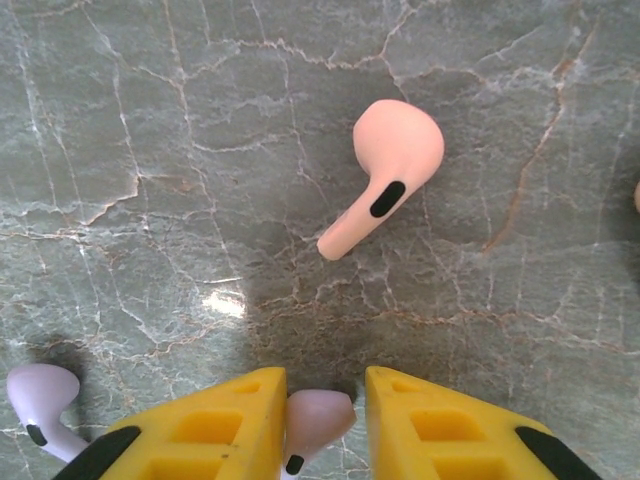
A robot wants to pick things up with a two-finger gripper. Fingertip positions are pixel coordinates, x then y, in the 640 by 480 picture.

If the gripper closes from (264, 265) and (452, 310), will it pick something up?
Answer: No

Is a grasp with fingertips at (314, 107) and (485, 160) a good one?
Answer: Yes

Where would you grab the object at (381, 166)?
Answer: [[274, 160], [504, 182]]

